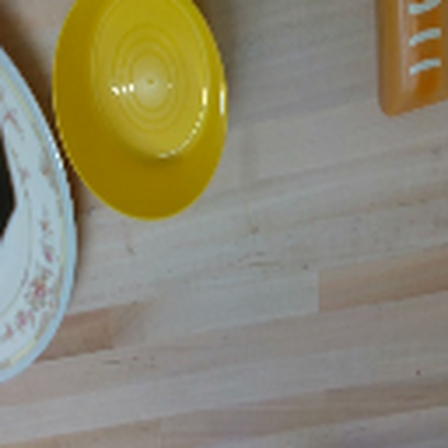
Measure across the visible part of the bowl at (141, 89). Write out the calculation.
Real span ≈ 12.1 cm
Edges: (57, 110), (225, 110)
Apparent span = 225 − 57 = 168 px
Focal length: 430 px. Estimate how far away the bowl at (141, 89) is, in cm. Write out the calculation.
Distance from the camera = focal length × real span / apparent span = 430 × 12.1 / 168 = 31.0 cm
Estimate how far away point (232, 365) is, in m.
0.43
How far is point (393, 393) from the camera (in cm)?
44.5
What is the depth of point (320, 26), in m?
0.32
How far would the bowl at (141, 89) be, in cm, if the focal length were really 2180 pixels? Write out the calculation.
Distance from the camera = focal length × real span / apparent span = 2180 × 12.1 / 168 = 157.0 cm
